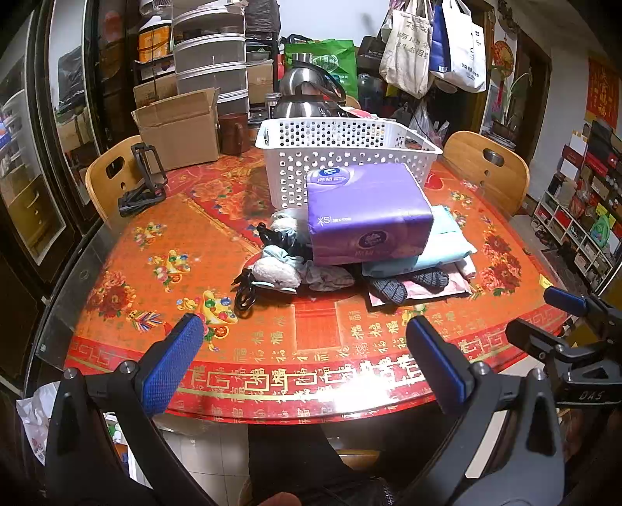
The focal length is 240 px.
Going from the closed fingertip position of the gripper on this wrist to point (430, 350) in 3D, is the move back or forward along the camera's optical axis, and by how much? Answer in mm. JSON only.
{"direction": "back", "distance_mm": 50}

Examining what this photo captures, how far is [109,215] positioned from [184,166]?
0.819ft

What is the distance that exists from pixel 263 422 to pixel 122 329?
0.209 m

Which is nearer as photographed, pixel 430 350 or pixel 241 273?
pixel 430 350

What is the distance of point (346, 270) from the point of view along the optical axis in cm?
26.7

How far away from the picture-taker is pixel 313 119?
45.9 cm

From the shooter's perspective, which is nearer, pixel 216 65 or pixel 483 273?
pixel 483 273

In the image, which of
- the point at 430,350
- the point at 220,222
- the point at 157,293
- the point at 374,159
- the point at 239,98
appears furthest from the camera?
the point at 239,98

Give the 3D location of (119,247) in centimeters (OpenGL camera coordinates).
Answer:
(-33.2, -0.3, -33.9)

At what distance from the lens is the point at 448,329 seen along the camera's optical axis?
232mm

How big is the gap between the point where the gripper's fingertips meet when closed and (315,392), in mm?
120

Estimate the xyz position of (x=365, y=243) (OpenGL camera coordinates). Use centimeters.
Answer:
(5.7, 0.3, -21.9)

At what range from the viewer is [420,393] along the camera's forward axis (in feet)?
0.597

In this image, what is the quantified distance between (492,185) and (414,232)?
77.4 centimetres

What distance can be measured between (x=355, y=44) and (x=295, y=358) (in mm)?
1697

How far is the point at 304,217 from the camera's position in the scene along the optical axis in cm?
29.1

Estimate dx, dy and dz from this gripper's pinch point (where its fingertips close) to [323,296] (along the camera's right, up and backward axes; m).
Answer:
(0.024, -0.024, -0.147)

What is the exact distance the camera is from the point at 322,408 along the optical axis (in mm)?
181

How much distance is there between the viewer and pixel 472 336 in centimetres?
22.1

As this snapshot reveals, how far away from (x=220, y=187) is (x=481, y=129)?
2.383 metres

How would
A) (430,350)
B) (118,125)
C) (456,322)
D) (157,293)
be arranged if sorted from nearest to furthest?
1. (430,350)
2. (456,322)
3. (157,293)
4. (118,125)

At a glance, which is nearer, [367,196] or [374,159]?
[367,196]

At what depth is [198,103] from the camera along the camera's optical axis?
46.5cm

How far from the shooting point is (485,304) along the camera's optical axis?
251mm

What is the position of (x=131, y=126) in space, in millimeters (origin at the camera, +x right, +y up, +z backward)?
(-896, 621, -887)

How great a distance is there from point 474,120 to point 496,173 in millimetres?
1531

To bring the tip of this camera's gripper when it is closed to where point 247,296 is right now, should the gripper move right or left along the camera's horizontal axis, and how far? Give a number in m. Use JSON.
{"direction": "left", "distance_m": 0.060}
